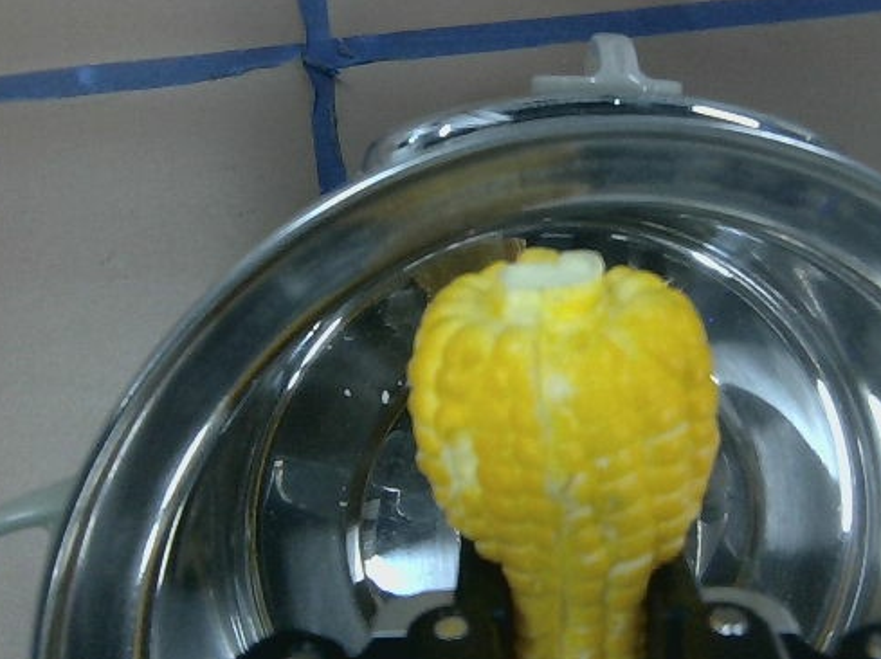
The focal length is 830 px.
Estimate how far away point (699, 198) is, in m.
0.177
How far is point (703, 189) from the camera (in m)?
0.174
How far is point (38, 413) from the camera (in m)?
0.277
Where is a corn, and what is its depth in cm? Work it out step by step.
Position in the image: (563, 393)
Edges: (420, 467), (710, 467)
Span in pixels = 710 - 420 = 290 px
True span ≈ 4.5 cm
Distance from the camera = focal length * true span / span in pixels = 830 * 4.5 / 290 = 12.9 cm
